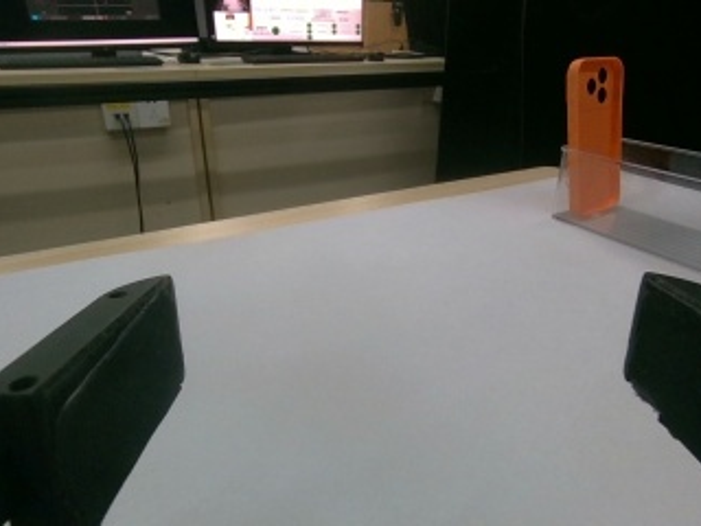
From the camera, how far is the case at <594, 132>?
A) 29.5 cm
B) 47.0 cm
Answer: B
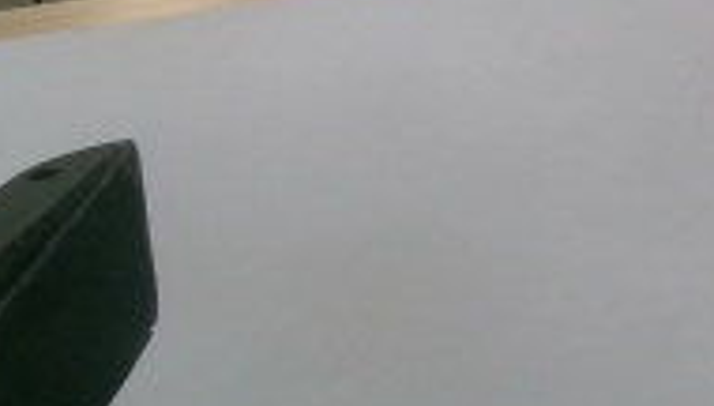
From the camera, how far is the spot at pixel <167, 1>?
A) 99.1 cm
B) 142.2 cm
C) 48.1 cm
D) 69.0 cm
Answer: C
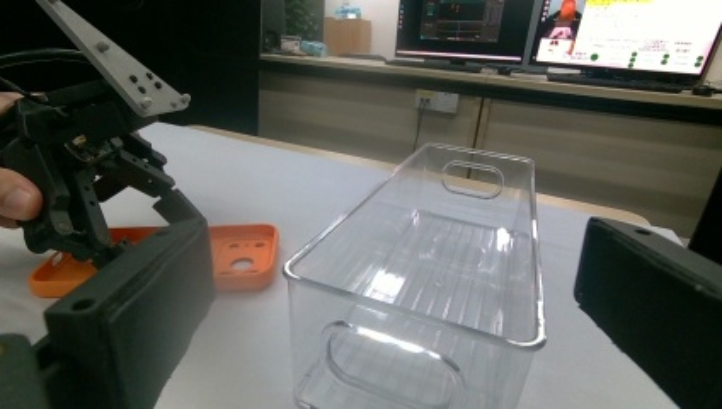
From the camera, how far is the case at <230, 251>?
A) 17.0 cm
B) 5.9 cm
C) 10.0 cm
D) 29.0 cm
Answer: D
